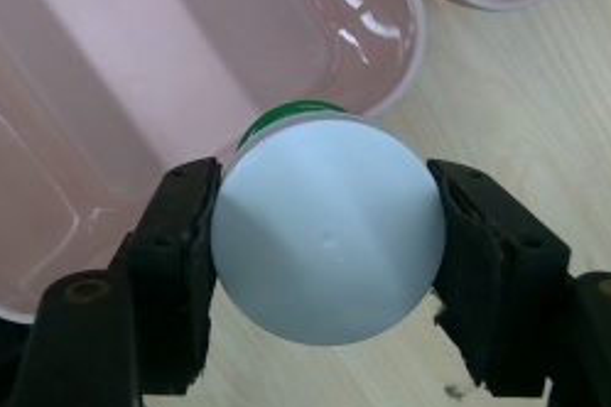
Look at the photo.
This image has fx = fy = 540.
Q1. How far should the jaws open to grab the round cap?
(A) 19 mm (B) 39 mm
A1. B

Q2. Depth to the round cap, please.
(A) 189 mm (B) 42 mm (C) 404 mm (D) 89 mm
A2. D

